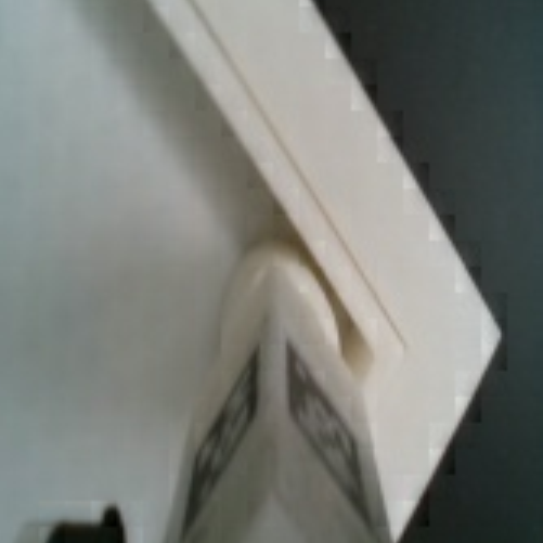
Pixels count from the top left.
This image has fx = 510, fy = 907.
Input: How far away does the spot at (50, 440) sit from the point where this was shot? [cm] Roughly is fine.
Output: 16
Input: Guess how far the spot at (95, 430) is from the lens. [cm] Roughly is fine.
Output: 16
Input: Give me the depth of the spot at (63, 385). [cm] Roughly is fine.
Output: 16
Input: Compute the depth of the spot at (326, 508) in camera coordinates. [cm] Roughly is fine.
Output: 8
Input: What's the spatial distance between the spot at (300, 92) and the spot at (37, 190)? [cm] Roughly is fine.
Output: 8
